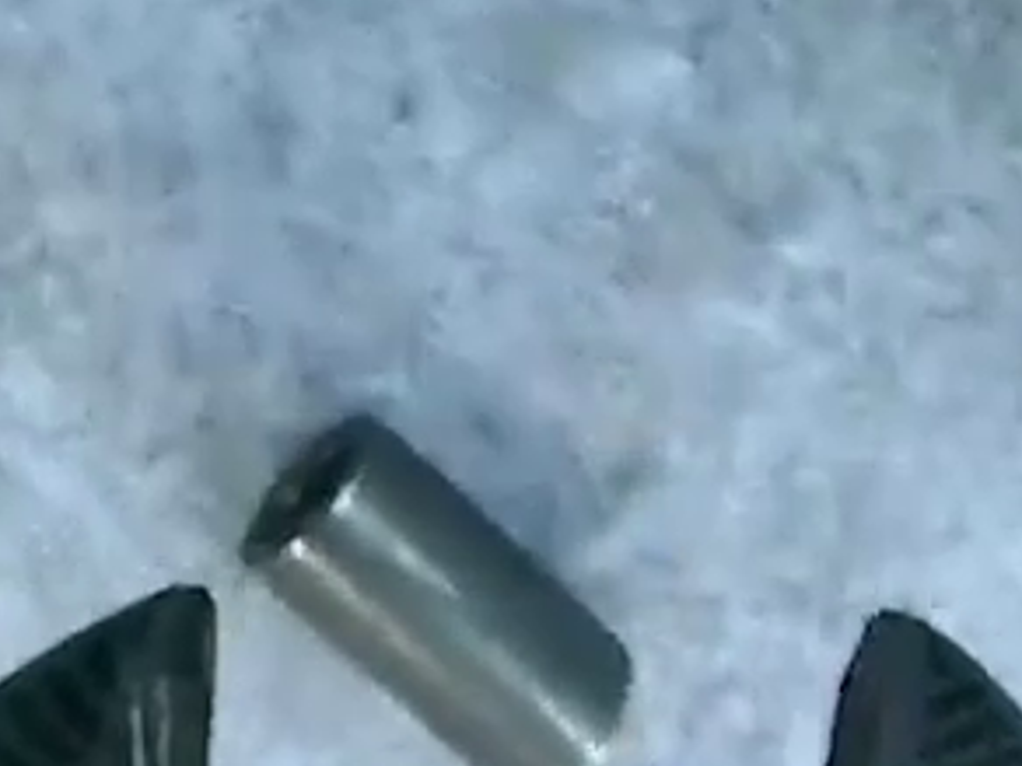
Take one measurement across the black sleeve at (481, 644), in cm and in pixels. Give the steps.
Actual span ~ 4.6 cm
Endpoints: (284, 467), (604, 755)
Span in the image = sqrt((604 - 284)**2 + (755 - 467)**2) = 431 px
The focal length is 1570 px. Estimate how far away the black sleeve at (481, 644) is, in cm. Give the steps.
Depth = focal length * actual span / span in the image = 1570 * 4.6 / 431 = 16.8 cm
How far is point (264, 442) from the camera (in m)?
0.15
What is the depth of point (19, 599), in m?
0.16
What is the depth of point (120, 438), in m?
0.15
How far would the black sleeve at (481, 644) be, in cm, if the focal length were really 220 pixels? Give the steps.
Depth = focal length * actual span / span in the image = 220 * 4.6 / 431 = 2.3 cm
